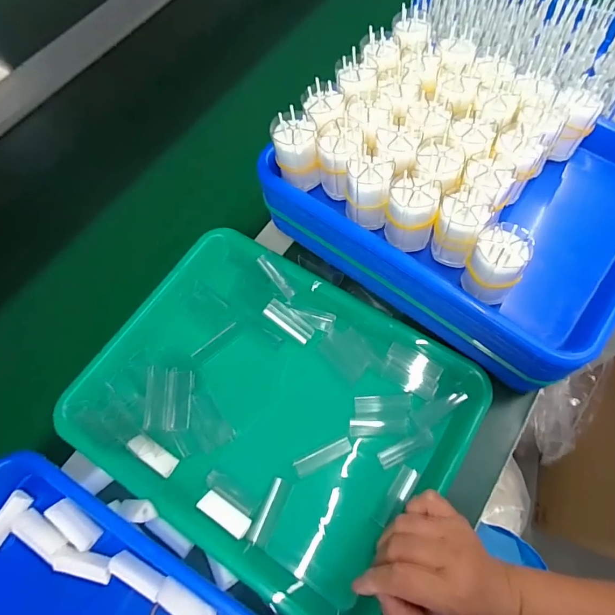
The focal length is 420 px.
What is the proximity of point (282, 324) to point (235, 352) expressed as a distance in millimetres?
55

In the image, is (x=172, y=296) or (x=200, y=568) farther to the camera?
(x=172, y=296)

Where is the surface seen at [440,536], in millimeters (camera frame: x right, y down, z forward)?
(98, 167, 295)

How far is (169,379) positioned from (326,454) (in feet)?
0.534

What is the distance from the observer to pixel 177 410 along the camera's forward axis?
1.283 feet

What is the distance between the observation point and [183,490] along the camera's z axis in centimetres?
36.9

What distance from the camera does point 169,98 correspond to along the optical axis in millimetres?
1373

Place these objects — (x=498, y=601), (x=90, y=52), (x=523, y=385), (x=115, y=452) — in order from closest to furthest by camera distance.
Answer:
1. (x=498, y=601)
2. (x=523, y=385)
3. (x=115, y=452)
4. (x=90, y=52)

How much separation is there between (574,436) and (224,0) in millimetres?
1554

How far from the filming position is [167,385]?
40.0 cm

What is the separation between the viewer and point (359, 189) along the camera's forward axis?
335mm

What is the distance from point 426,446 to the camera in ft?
1.217

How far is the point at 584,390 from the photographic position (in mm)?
749

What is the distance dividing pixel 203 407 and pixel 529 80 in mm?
419

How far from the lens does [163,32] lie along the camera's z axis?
1264mm

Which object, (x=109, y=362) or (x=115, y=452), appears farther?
(x=109, y=362)

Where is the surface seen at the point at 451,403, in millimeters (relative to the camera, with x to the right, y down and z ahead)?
(134, 89, 372)

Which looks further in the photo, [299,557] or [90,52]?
[90,52]

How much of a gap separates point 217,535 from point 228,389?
4.84 inches

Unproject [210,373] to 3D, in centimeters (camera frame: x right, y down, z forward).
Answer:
(-9.1, 6.4, 40.9)

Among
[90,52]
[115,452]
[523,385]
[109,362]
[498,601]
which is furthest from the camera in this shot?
[90,52]

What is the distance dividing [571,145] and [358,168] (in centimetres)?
21.0

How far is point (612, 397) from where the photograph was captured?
683 mm
